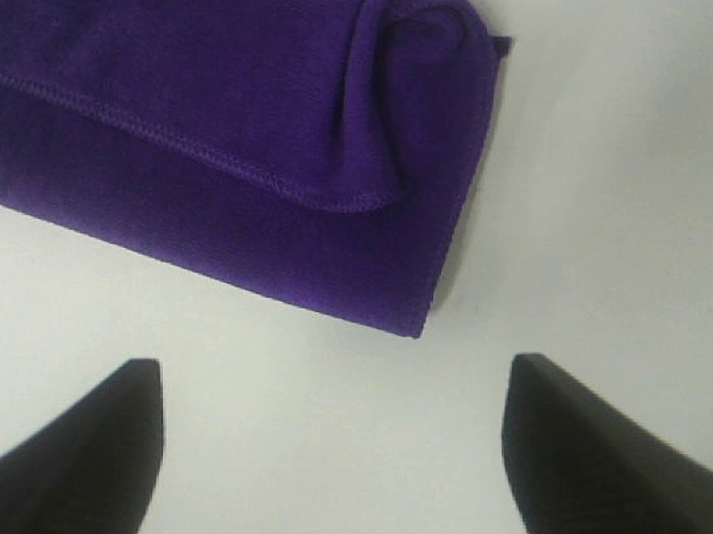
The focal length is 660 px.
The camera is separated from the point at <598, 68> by 0.222 meters.
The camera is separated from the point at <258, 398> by 0.250 meters.
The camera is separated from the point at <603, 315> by 0.237 meters.
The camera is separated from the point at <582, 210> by 0.231 meters.
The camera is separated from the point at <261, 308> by 0.245 meters.
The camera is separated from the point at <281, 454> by 0.254 meters.
